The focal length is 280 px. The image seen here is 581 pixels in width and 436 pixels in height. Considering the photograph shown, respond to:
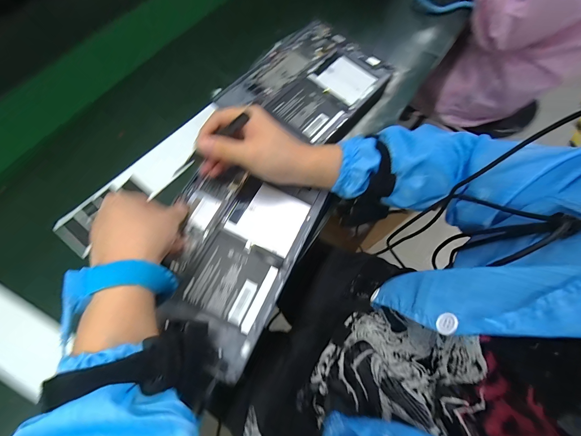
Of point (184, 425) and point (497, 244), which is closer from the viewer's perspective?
point (184, 425)

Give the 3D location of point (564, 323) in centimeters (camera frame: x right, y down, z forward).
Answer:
(17.2, 6.6, 17.6)

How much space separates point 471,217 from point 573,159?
0.101 meters

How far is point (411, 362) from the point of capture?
29.6 centimetres

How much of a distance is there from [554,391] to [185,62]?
569 millimetres

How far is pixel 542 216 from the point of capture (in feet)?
0.811

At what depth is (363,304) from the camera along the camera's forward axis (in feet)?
1.493

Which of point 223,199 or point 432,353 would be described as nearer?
point 432,353

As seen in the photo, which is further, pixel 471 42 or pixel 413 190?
pixel 471 42

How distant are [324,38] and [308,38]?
0.029 meters

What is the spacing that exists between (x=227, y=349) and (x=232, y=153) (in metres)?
0.209

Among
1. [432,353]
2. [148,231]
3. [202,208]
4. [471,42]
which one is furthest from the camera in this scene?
[471,42]

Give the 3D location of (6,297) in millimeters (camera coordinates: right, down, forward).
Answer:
(-322, 90, 319)

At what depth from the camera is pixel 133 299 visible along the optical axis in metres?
0.198

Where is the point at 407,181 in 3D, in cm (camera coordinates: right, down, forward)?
(14.7, -4.6, 35.3)

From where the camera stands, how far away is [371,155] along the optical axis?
0.328m

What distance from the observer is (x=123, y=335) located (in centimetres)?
18.5

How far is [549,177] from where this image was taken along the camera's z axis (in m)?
0.268

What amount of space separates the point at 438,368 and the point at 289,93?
398 mm

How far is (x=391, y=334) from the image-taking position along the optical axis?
0.344m

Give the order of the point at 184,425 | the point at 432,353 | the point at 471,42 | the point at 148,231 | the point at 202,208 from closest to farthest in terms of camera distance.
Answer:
the point at 184,425 < the point at 148,231 < the point at 432,353 < the point at 202,208 < the point at 471,42

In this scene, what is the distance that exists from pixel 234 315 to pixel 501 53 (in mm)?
778

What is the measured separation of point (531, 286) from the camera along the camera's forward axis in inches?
8.03
